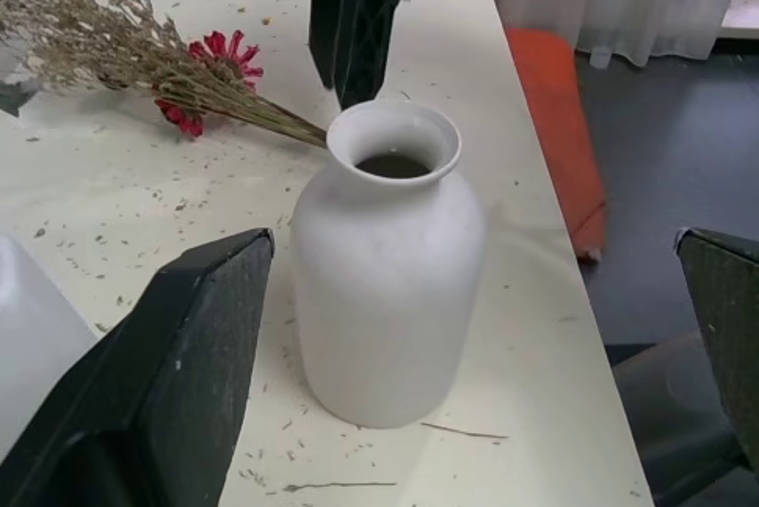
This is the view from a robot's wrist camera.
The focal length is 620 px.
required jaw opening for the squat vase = 0.070 m
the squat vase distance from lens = 0.211 m
